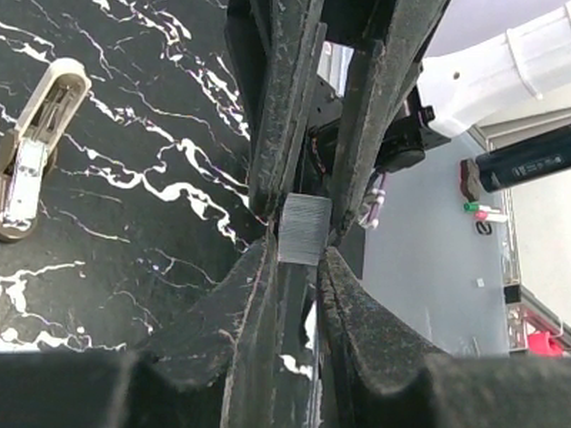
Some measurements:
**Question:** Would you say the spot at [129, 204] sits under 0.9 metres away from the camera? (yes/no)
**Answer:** yes

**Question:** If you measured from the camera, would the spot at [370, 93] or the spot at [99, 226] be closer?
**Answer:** The spot at [370, 93] is closer to the camera.

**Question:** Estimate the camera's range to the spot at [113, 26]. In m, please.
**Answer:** Roughly 0.445 metres from the viewpoint.

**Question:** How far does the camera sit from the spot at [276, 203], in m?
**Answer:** The spot at [276, 203] sits about 0.138 metres away.

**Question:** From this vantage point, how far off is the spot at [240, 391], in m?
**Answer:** It's 0.068 metres away.

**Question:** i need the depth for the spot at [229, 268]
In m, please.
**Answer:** The depth is 0.467 metres.

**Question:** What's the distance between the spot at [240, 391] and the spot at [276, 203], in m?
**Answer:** About 0.074 metres apart.

